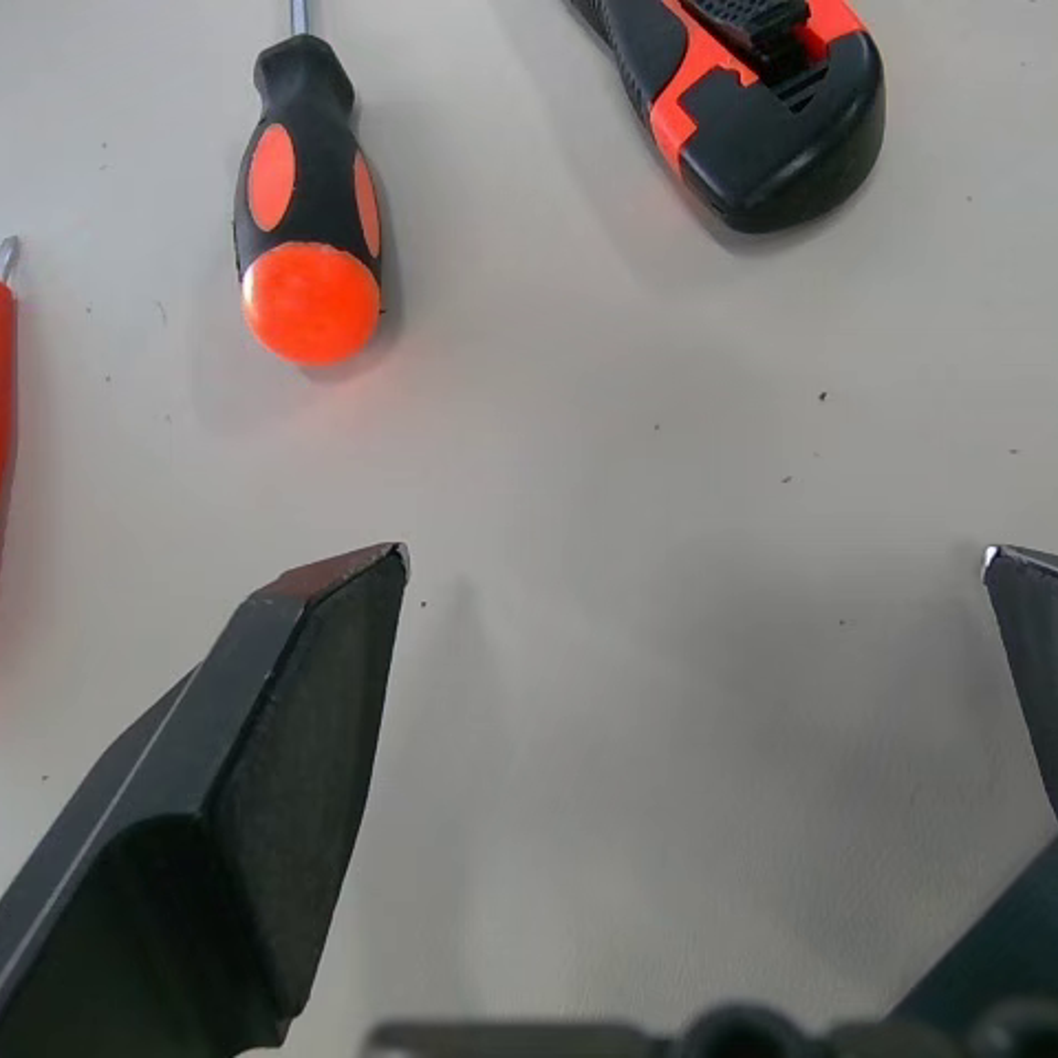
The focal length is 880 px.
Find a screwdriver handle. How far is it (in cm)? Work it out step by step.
Position in the image: (309, 210)
Endpoints: (234, 200), (378, 200)
Span in pixels = 378 - 234 = 144 px
Real span: about 2.4 cm
Depth = focal length * real span / span in pixels = 880 * 2.4 / 144 = 14.7 cm
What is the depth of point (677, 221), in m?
0.143
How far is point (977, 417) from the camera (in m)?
0.118
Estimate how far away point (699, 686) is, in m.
0.114
